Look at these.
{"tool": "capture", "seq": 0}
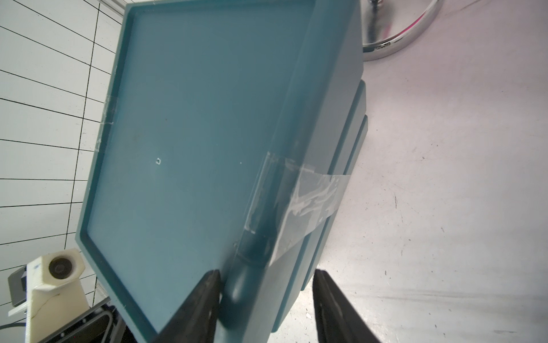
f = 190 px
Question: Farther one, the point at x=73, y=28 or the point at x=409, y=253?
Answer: Probably the point at x=73, y=28.

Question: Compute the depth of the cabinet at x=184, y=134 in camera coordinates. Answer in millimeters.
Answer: Around 115mm.

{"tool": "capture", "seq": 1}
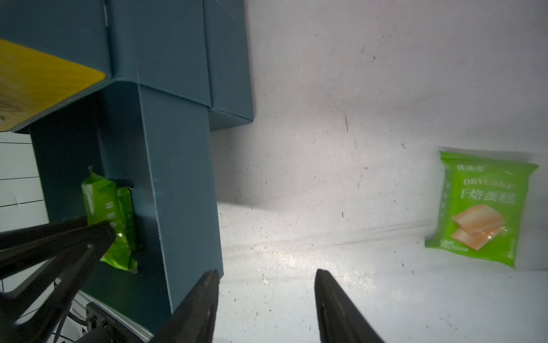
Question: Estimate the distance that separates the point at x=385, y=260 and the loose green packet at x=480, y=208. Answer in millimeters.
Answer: Best guess: 83mm.

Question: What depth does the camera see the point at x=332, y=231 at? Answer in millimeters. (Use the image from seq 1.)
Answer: That's 204mm.

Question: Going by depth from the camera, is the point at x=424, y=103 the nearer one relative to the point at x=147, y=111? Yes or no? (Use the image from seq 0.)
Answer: no

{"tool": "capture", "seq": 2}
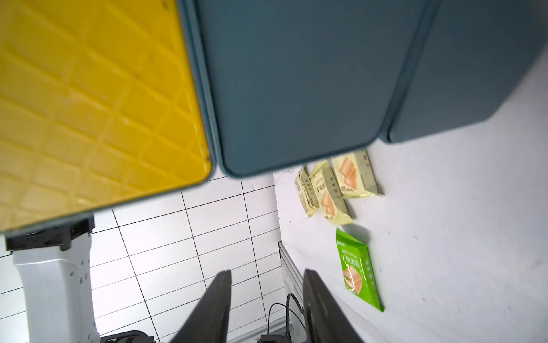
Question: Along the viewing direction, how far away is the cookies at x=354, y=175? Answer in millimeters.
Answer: The camera is 204mm from the cookies at x=354, y=175.

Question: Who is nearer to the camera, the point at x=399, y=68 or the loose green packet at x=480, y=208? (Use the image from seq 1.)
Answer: Looks like the loose green packet at x=480, y=208.

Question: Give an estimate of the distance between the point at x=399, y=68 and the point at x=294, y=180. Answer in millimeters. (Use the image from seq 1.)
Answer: Best guess: 137mm.

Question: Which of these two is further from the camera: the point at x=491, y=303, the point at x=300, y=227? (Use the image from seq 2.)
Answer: The more distant is the point at x=300, y=227.

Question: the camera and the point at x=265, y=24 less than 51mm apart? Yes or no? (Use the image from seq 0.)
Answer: no

